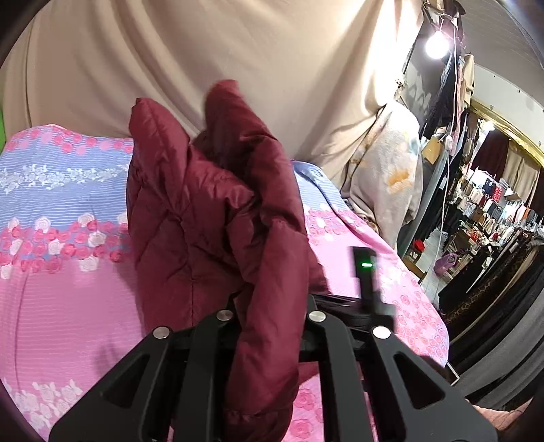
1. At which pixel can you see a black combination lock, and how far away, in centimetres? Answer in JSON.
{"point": null, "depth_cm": null}
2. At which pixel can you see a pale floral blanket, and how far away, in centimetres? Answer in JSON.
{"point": [391, 184], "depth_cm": 68.6}
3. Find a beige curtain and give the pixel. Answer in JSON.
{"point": [238, 51]}
